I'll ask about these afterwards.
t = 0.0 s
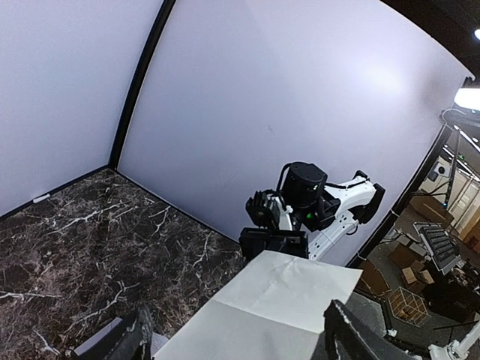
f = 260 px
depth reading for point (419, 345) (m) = 0.674
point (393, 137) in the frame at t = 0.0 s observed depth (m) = 0.696
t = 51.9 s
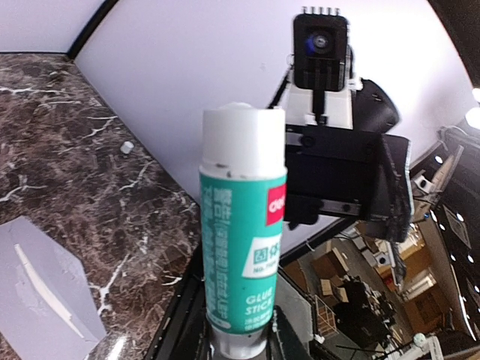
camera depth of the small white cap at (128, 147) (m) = 0.613
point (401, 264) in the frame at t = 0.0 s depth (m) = 3.002
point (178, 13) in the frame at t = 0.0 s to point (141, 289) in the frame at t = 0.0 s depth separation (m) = 0.190
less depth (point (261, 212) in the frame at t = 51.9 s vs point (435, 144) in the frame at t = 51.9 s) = point (261, 212) in the frame at t = 51.9 s
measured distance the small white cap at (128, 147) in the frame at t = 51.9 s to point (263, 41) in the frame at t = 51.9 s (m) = 0.454
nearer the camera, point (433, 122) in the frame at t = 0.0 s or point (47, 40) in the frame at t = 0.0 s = point (47, 40) in the frame at t = 0.0 s
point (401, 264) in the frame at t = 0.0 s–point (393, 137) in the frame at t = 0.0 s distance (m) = 3.263
